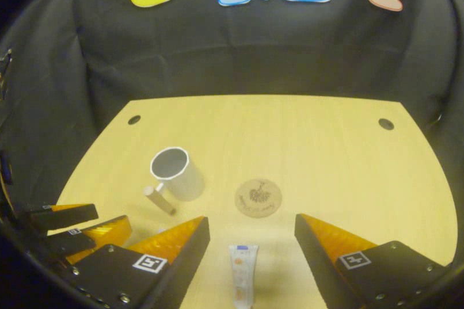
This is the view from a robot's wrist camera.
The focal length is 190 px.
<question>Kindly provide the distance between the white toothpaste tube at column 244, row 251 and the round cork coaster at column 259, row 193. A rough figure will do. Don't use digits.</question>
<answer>Five inches</answer>
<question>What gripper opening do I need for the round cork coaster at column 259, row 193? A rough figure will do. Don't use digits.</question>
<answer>Three inches</answer>
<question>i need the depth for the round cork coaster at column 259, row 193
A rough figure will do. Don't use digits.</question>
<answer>Thirteen inches</answer>
